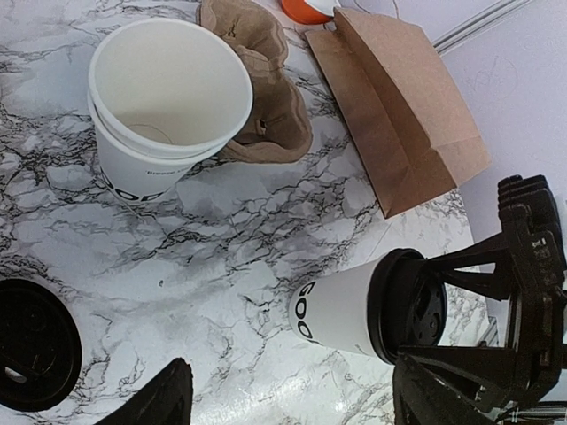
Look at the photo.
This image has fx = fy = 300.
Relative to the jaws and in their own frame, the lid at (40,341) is 0.176 meters left, 0.053 meters down and 0.035 meters forward.
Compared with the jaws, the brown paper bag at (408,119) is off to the right.
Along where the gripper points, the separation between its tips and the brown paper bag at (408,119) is 0.304 meters.
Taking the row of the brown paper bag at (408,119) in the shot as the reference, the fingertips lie below it.
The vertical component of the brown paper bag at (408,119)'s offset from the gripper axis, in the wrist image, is 0.058 meters up.
